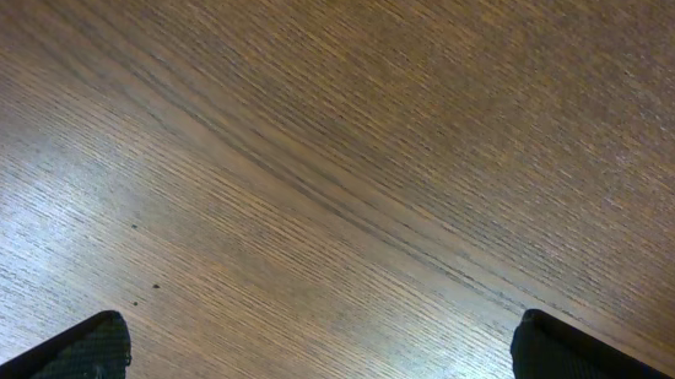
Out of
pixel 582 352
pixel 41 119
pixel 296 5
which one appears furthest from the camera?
pixel 41 119

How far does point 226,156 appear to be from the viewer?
0.583 feet

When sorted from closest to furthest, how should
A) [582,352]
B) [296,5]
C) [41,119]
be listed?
[582,352] < [296,5] < [41,119]

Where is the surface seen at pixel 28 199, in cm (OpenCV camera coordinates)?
(-15.2, 0.5, 19.1)

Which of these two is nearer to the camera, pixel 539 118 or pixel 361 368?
pixel 539 118

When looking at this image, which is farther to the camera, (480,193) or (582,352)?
(480,193)

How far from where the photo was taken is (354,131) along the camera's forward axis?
6.72 inches

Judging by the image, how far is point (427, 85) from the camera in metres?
0.163

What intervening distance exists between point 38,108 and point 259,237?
0.382ft

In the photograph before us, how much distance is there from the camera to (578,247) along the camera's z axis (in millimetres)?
179

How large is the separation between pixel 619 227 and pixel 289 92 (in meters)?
0.154

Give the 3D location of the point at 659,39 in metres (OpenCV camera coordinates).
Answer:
(0.122, -0.057, 0.152)

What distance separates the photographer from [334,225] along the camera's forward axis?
184mm

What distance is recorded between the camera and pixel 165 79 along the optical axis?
16.9 cm

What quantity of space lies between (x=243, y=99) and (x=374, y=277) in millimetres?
101

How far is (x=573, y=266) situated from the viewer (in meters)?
0.182

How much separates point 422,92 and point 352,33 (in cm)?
3.7

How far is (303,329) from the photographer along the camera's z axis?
201 mm

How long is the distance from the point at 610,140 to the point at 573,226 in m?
0.039

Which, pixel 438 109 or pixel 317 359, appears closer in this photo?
pixel 438 109

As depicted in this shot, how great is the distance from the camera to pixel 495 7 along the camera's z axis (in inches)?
6.03

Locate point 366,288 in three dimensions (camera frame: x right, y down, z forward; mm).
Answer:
(14, 48, 192)

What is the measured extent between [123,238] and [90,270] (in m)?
0.028
